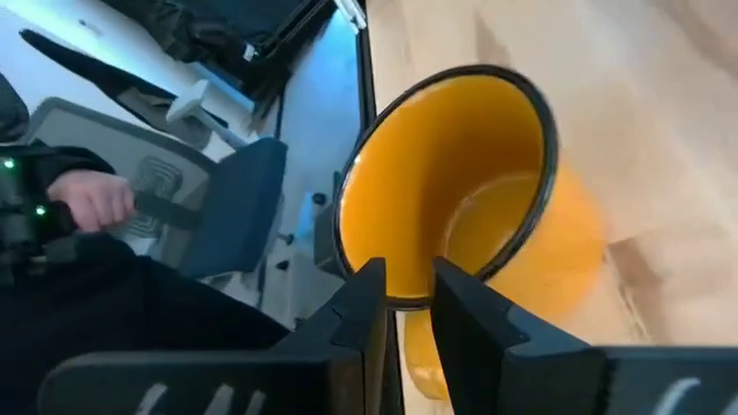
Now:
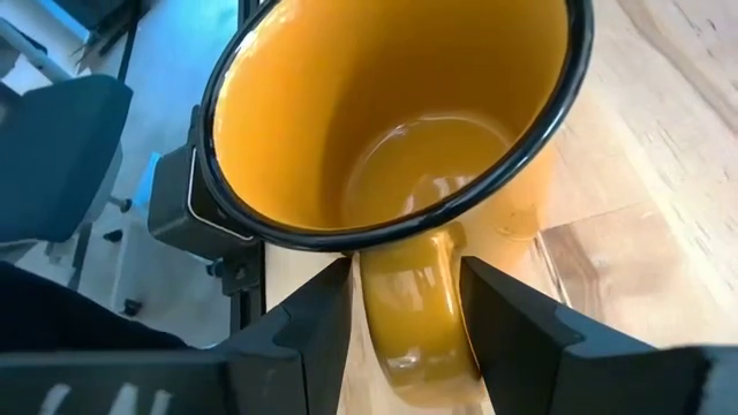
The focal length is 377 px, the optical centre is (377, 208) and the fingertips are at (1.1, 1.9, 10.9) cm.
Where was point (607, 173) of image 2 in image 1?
[669, 189]
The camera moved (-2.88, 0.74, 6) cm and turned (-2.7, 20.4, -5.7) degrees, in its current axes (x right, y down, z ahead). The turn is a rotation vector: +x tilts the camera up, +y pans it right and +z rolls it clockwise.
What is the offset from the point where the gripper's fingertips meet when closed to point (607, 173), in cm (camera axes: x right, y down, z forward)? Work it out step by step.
Match in image 1: (669, 189)
Lens distortion: small
With the camera's turn undone = (669, 189) rotated by (2.7, -20.4, 5.7) degrees = (496, 194)
Shift in x = 496 - 607 = -111 px
Pixels from centre = 496 - 377 = 119 px
Depth = (focal length * move right - pixels from centre * move ahead) / shift = (377 * (-2.88) - 119 * 6) / (-111) = (-1085.76 - 714) / (-111) = -1799.76 / (-111) = 16.2 cm
Right of the camera = (x - centre x) * depth / focal length = (607 - 377) * 16.2 / 377 = 9.9 cm
Down from the camera = (y - centre y) * depth / focal length = (173 - 208) * 16.2 / 377 = -1.5 cm
Offset = (right, down, depth) - fingertips = (9.9, -1.5, 16.2) - (1.1, 1.9, 10.9) = (8.8, -3.4, 5.3) cm
Would closing now pinch that exact spot? no
